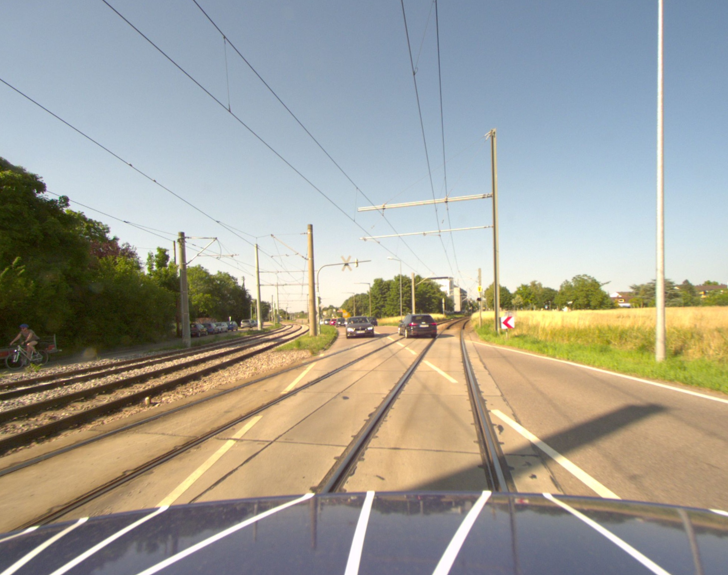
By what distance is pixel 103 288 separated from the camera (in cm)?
2379

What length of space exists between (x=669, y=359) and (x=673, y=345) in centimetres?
173

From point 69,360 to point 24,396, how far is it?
12125 mm

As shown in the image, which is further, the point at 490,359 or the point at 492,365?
the point at 490,359

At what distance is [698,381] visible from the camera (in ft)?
18.3

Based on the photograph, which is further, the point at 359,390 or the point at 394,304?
the point at 394,304

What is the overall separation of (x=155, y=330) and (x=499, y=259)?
93.3 ft

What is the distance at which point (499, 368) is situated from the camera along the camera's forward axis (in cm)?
868

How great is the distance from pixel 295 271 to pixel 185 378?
34.3 metres

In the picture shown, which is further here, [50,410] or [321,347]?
[321,347]

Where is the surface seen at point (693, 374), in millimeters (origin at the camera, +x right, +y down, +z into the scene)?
(6216, 1651, 6207)

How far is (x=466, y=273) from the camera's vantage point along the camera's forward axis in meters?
47.1

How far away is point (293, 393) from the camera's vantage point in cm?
720

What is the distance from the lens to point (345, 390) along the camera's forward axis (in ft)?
23.9

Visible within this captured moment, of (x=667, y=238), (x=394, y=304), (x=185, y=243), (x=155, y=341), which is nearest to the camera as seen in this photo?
(x=667, y=238)

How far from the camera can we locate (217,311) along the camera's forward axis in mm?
72863

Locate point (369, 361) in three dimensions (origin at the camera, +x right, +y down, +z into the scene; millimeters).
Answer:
(210, 2527, 11398)

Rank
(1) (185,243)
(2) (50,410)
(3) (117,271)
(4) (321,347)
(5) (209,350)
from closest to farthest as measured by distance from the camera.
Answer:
(2) (50,410), (4) (321,347), (5) (209,350), (1) (185,243), (3) (117,271)

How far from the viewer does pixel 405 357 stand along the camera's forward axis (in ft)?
38.7

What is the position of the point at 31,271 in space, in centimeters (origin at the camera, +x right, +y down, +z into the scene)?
(-1668, -73, 1781)

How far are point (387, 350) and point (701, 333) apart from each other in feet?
31.2

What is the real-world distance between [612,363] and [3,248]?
2470cm

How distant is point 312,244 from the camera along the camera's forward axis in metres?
22.7
